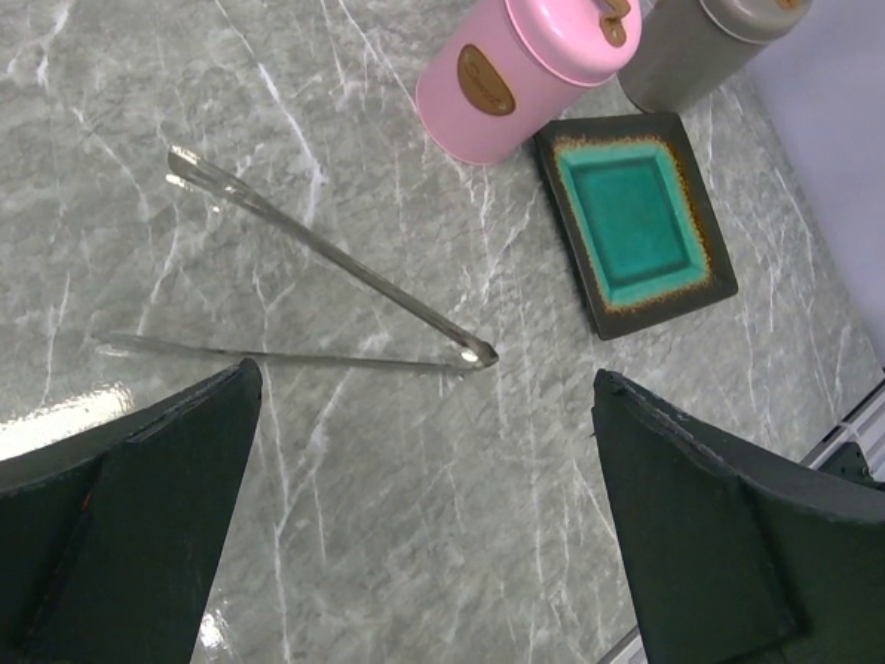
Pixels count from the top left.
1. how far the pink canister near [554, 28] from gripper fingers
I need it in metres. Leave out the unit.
0.303
